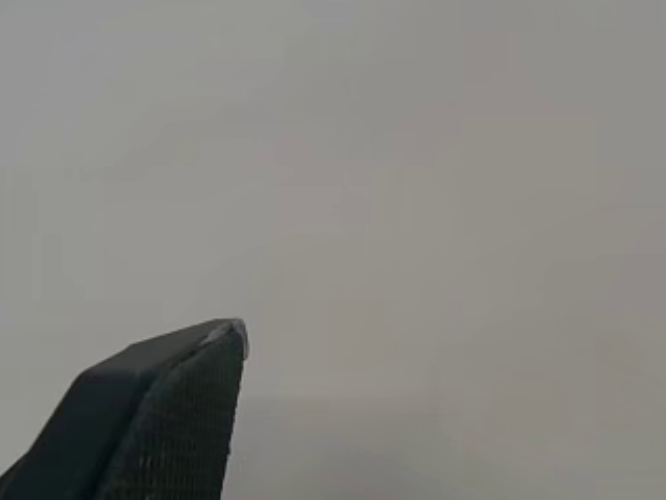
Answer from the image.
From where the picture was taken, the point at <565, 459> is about 108 mm away.
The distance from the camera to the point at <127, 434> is 71 mm.
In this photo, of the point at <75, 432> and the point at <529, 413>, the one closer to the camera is the point at <75, 432>.
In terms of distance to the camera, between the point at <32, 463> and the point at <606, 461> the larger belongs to the point at <606, 461>.
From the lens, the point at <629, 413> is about 110 mm away.
